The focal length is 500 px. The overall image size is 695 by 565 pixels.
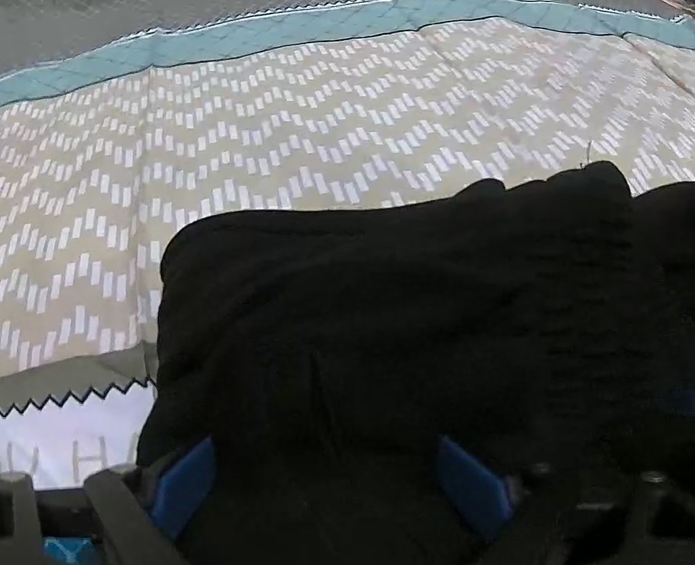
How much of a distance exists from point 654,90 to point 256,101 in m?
0.327

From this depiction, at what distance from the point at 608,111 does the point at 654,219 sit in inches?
5.89

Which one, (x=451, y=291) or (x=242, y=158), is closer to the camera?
(x=451, y=291)

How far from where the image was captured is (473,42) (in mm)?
371

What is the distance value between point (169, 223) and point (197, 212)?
1.5 cm

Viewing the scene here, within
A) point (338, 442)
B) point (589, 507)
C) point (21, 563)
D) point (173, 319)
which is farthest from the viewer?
point (173, 319)

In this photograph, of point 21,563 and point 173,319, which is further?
point 173,319

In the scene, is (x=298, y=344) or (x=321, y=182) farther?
(x=321, y=182)

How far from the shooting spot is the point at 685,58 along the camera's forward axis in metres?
0.417

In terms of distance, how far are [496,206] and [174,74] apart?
0.963 feet

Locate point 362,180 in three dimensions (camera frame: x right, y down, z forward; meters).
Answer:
(0.008, -0.053, 0.258)

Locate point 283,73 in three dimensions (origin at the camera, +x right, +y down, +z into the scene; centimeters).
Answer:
(-4.5, -15.1, 34.1)

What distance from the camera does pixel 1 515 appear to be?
0.071 meters

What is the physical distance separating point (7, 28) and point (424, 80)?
1.509ft

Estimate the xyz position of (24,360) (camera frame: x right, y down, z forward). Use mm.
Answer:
(-138, 31, 183)

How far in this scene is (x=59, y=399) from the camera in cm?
17.3

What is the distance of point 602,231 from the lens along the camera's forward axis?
14.7 cm

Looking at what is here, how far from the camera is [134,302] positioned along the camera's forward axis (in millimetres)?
206

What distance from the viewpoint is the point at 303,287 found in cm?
13.8

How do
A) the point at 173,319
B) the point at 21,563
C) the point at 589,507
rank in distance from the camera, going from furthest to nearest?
1. the point at 173,319
2. the point at 589,507
3. the point at 21,563

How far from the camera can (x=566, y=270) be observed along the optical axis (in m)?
0.141

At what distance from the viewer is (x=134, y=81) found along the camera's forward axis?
341mm

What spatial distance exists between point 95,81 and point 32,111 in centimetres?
5.7
